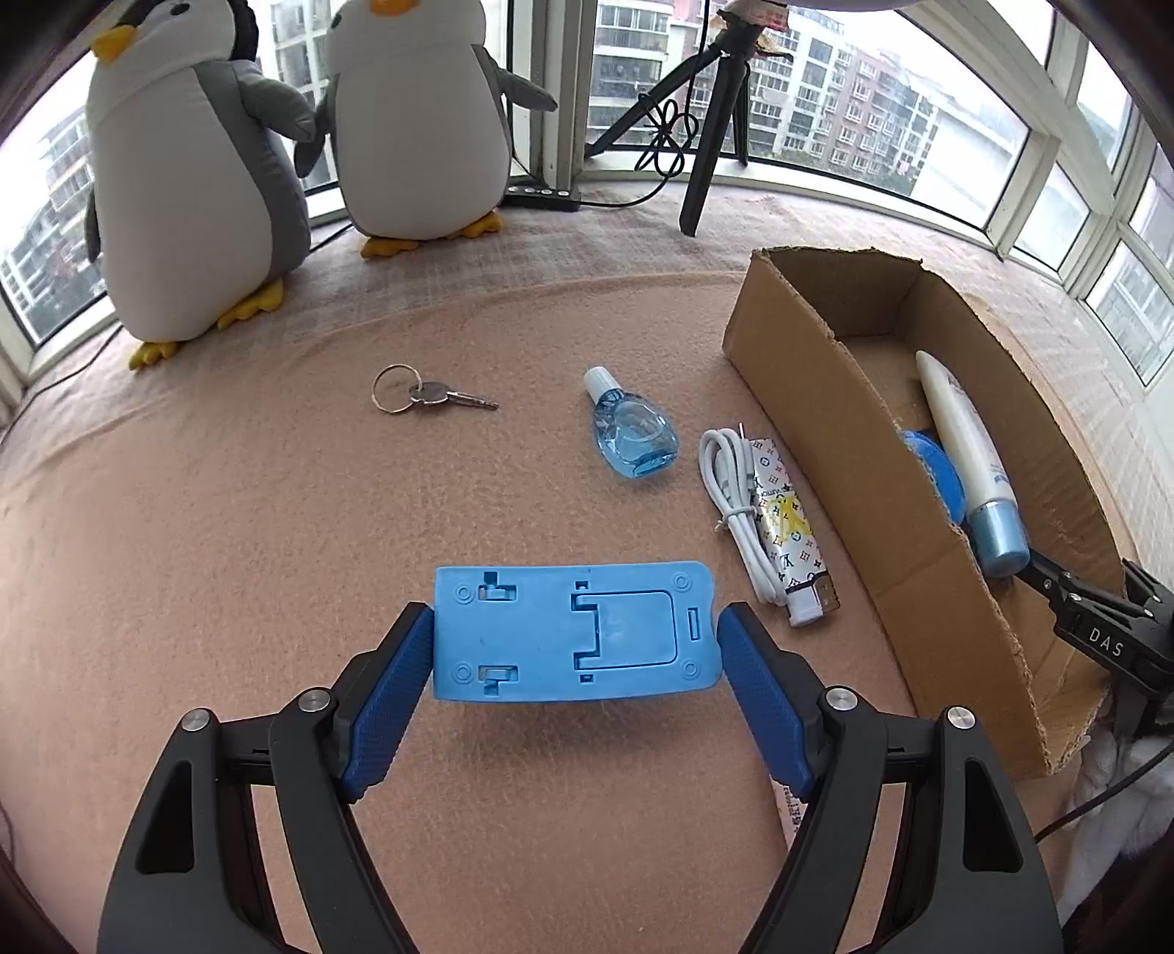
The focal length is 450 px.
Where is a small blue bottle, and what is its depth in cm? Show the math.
Location: (632, 434)
Opposite edges: (594, 435), (653, 405)
Span in the image = √((653 − 594)² + (435 − 405)²) = 66 px
Actual span ≈ 2.7 cm
Depth = focal length × actual span / span in the image = 450 × 2.7 / 66 = 18.4 cm
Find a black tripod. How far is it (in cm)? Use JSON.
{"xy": [712, 127], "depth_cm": 24.4}
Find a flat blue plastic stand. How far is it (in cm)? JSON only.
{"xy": [573, 632], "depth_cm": 10.9}
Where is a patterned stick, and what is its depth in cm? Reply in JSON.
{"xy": [789, 529], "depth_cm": 16.2}
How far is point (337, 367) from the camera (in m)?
0.207
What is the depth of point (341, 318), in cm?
23.2
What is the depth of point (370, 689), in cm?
7.5
